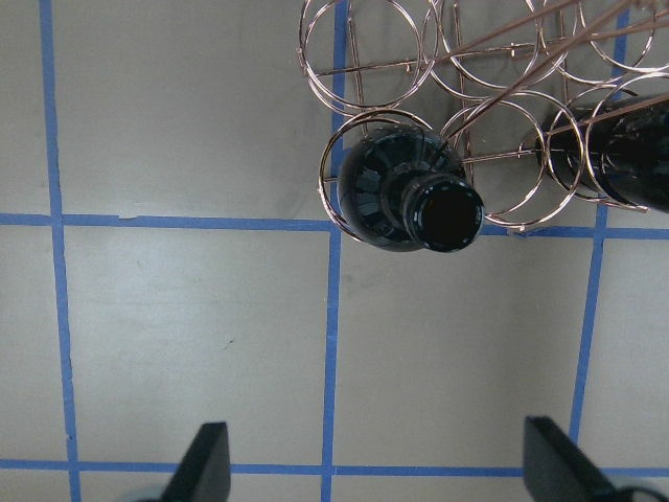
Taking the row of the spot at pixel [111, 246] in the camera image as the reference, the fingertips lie below it.
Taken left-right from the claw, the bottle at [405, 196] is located 1.6 centimeters right.
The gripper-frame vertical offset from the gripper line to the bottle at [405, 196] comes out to 7.8 centimeters up.
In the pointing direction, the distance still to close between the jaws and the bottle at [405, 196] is 4.9 centimeters.
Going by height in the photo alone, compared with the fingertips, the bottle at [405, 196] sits higher.
